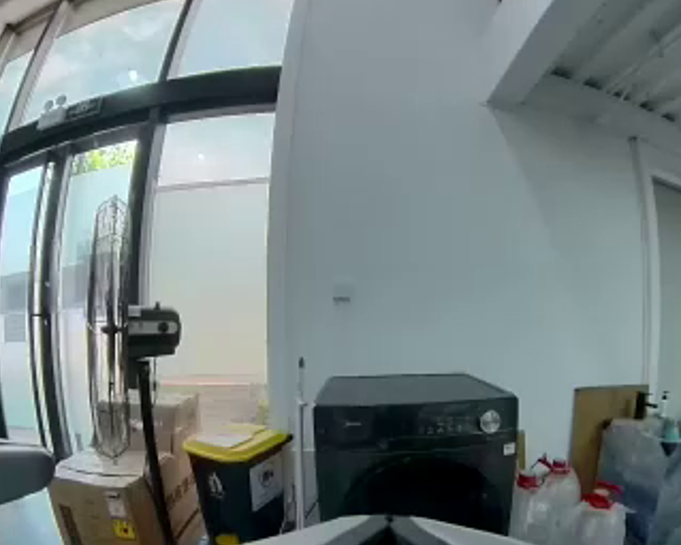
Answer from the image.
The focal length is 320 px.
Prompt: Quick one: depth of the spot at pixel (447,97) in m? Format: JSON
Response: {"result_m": 1.74}

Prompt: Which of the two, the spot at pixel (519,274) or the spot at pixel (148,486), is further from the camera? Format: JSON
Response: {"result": "spot at pixel (519,274)"}

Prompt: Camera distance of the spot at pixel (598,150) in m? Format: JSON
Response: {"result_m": 1.69}

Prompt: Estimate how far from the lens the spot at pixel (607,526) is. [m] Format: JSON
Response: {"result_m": 0.66}

